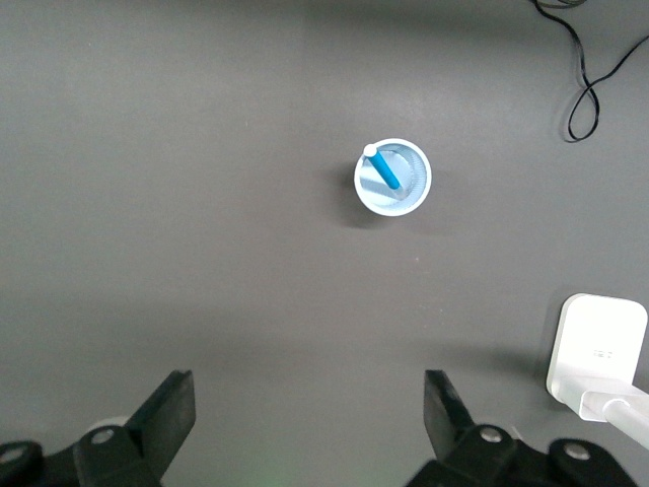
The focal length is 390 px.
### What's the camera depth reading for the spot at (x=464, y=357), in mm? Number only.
590

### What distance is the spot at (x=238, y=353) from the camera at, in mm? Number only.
593

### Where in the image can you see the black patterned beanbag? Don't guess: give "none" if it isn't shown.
none

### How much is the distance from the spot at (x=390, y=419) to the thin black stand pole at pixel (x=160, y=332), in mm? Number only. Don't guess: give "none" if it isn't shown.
none

